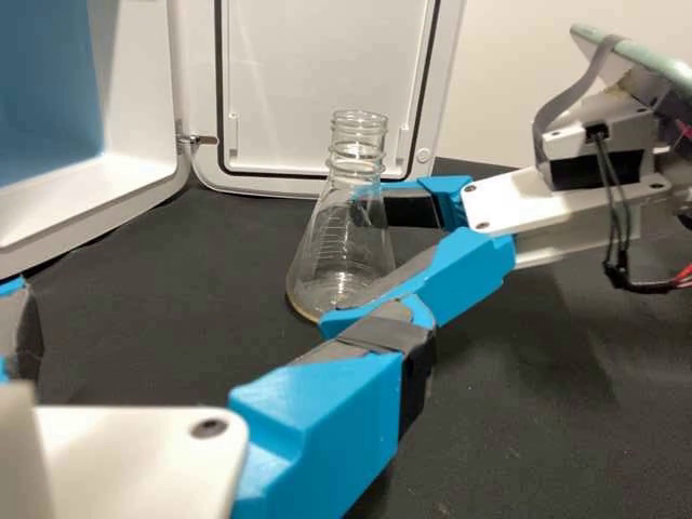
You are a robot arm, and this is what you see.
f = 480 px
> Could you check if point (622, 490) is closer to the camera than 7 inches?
no
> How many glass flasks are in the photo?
There is one glass flask.
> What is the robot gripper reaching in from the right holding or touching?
It has its fingers around a clear glass conical flask.
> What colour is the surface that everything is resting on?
The surface is black.
